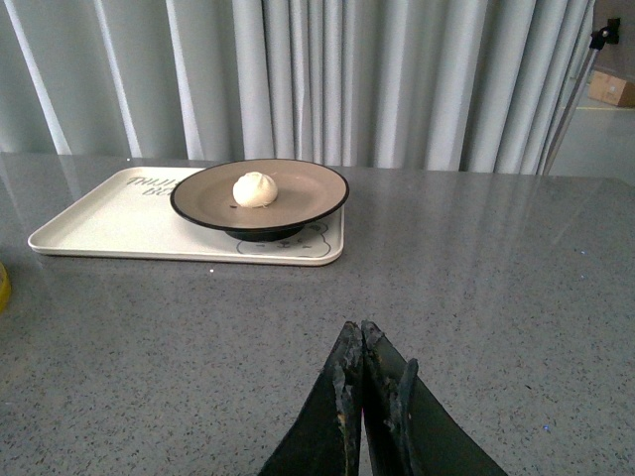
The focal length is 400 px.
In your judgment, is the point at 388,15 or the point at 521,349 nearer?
the point at 521,349

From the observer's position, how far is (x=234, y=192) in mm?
506

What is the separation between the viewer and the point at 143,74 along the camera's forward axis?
0.673m

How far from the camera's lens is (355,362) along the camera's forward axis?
81 millimetres

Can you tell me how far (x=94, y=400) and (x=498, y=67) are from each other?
674mm

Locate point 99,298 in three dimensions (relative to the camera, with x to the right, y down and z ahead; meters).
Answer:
(-0.214, 0.055, 0.385)

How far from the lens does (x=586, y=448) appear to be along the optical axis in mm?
261

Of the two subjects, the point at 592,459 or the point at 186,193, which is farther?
the point at 186,193

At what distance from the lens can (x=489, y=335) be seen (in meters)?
0.350

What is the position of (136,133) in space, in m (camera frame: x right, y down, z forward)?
(-0.328, -0.198, 0.711)

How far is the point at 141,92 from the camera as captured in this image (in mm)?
684

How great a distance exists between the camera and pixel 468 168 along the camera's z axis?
0.713 meters

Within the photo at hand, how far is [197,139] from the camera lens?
0.705 metres

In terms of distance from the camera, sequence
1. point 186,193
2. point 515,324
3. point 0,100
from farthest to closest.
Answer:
point 0,100 → point 186,193 → point 515,324

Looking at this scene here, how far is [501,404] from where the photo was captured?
289 mm

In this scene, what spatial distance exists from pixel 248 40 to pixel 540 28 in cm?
43.6

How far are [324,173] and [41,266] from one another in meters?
0.363

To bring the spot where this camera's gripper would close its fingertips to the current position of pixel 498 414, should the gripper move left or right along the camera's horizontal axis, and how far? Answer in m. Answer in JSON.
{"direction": "right", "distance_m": 0.122}

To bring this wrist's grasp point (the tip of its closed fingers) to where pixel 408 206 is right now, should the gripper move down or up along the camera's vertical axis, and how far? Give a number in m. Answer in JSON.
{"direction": "up", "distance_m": 0.075}

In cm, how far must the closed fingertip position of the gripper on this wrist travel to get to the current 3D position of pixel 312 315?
27.3

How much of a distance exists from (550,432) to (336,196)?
0.325 metres

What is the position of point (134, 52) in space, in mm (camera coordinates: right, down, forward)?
(-305, -317, 651)

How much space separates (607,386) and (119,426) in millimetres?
364

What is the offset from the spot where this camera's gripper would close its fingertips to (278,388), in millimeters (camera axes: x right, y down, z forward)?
(-38, 88, 197)

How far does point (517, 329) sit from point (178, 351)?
30.0cm

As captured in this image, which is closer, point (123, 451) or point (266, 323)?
point (123, 451)

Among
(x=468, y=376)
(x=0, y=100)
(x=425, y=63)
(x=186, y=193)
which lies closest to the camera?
(x=468, y=376)
